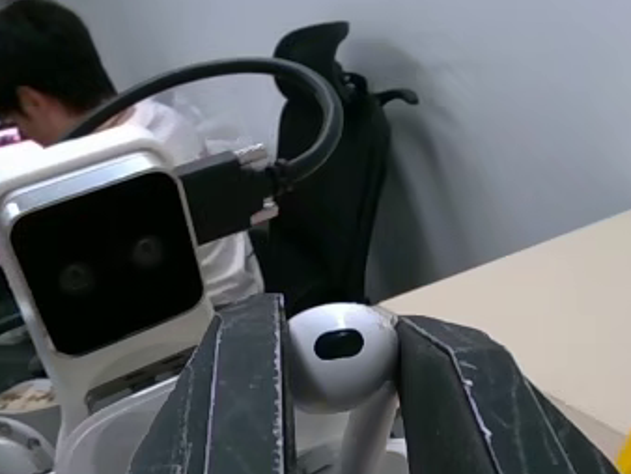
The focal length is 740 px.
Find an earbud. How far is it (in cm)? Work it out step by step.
Pixel: (344, 342)
Edges: (342, 304), (347, 408)
Apparent size = √((347 − 342)² + (408 − 304)²) = 104 px
True size ≈ 1.4 cm
Distance = focal length × true size ÷ apparent size = 740 × 1.4 ÷ 104 = 10.0 cm
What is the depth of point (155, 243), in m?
0.168
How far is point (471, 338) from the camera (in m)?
0.084
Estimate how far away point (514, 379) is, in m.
0.075
